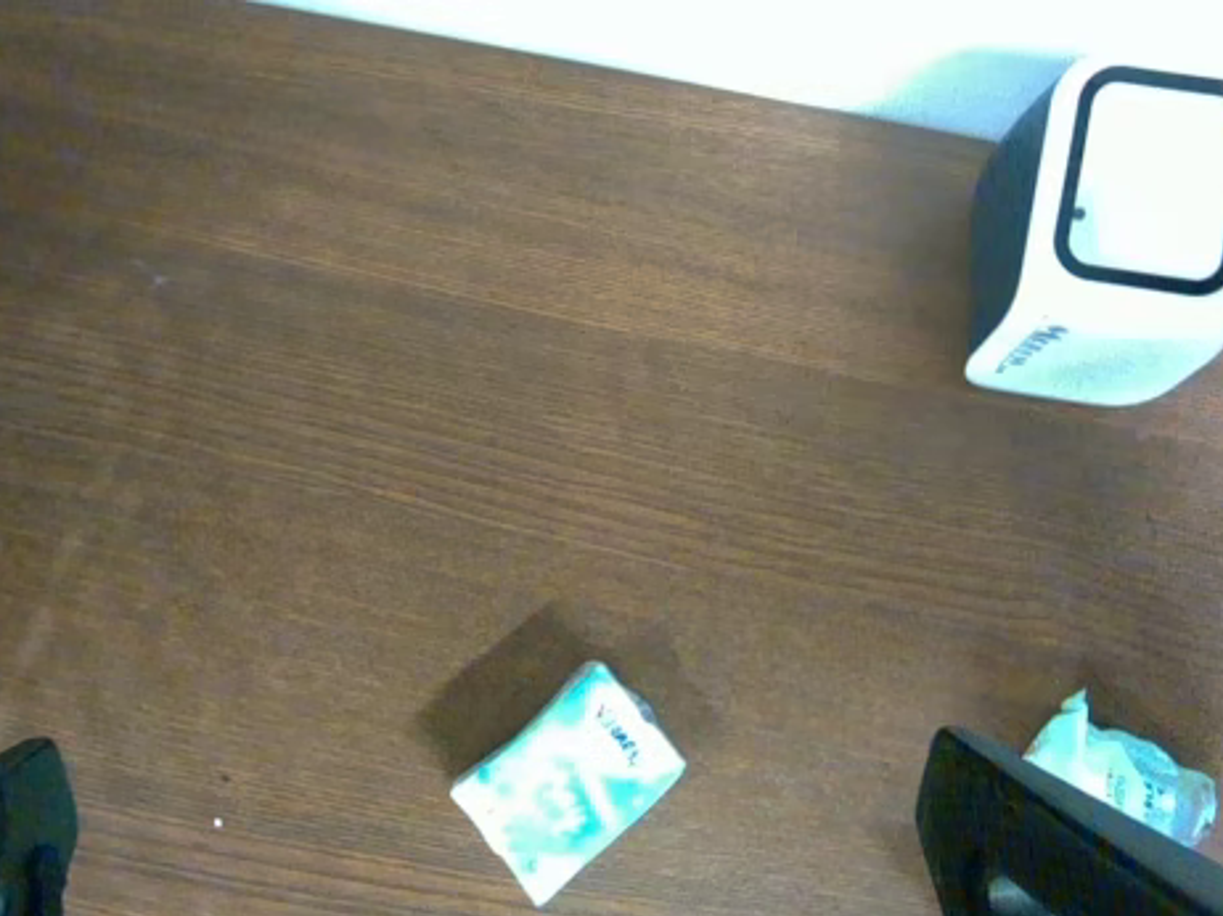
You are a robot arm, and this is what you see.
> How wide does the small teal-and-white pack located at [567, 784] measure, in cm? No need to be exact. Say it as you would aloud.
five centimetres
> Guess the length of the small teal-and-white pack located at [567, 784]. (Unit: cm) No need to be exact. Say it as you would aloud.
eight centimetres
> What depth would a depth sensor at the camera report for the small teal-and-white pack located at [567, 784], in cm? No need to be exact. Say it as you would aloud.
thirty-two centimetres
